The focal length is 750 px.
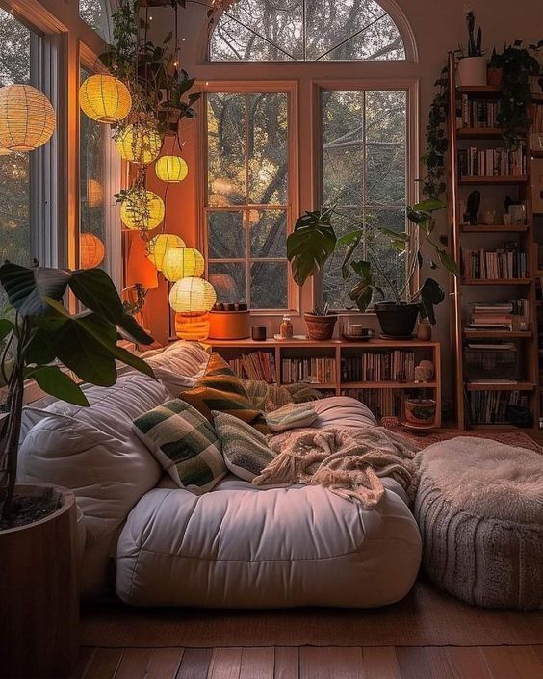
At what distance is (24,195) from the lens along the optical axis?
368 centimetres

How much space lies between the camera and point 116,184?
5.19m

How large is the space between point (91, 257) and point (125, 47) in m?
1.33

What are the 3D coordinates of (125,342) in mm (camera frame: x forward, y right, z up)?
(4691, -911, -18)

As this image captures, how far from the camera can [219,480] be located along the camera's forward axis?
2922 mm

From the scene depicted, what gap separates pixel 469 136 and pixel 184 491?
4029 mm

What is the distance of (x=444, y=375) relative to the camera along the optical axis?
5.83m

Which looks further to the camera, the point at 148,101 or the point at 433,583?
the point at 148,101

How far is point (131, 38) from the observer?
17.3 feet

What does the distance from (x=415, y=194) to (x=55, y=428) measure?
161 inches

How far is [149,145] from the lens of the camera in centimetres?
472

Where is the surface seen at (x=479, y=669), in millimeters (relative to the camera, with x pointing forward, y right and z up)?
(2137, 593, -940)

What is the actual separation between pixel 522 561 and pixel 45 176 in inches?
115

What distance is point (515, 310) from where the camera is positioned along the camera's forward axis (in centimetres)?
562

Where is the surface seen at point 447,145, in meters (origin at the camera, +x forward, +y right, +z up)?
(5.70, 1.33, 1.47)

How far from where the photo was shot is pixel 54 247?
3.91 m

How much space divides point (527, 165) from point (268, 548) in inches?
161

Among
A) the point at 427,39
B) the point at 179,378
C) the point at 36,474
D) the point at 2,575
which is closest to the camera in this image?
the point at 2,575

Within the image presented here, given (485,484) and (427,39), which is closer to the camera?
(485,484)

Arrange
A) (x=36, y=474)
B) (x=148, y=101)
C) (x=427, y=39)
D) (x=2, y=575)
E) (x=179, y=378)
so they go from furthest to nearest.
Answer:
1. (x=427, y=39)
2. (x=148, y=101)
3. (x=179, y=378)
4. (x=36, y=474)
5. (x=2, y=575)

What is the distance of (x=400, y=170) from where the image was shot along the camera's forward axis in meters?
5.90

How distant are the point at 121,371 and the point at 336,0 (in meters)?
3.77
